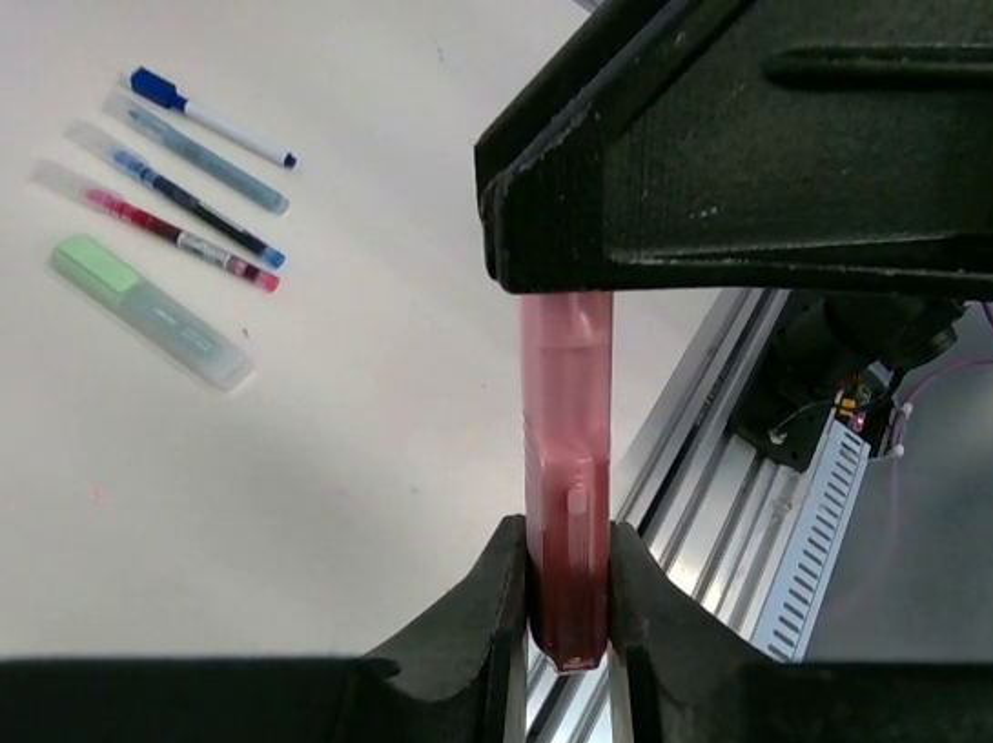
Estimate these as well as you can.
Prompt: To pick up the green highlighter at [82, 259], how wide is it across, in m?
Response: 0.025 m

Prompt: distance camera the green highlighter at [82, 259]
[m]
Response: 0.375 m

